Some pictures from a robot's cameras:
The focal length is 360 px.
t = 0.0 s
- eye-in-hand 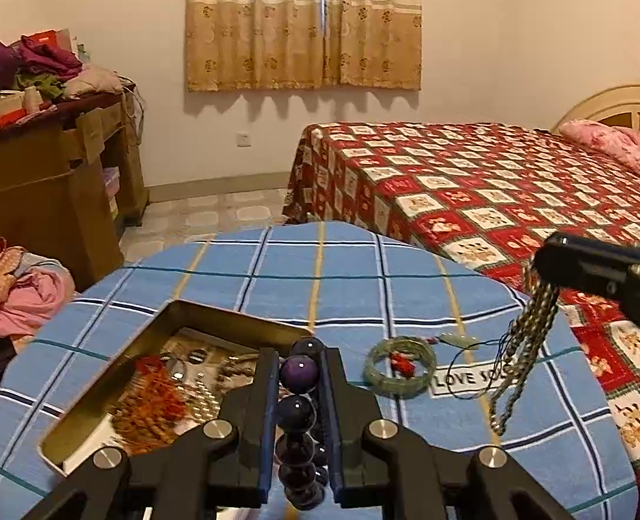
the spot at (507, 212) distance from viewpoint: 631 mm
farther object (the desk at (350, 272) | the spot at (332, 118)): The spot at (332, 118)
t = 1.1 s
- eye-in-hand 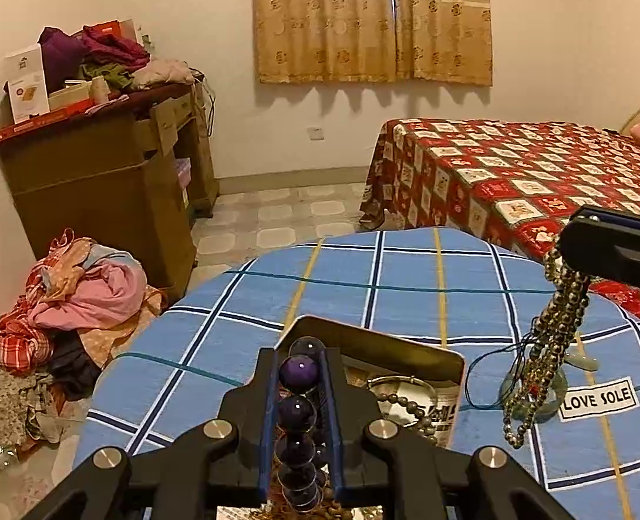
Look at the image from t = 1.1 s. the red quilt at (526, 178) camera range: 723 mm
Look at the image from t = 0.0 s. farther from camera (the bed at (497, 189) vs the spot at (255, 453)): The bed at (497, 189)
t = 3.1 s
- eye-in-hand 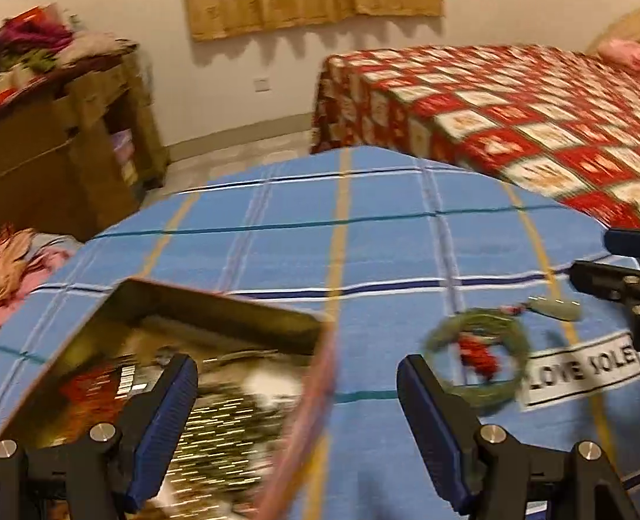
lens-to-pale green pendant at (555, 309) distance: 199 mm
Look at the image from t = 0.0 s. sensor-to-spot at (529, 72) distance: 2138 mm
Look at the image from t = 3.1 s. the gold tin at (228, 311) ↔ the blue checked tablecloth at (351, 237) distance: 121 mm
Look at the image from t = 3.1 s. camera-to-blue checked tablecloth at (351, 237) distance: 278 mm
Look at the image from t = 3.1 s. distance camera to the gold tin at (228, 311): 193 mm
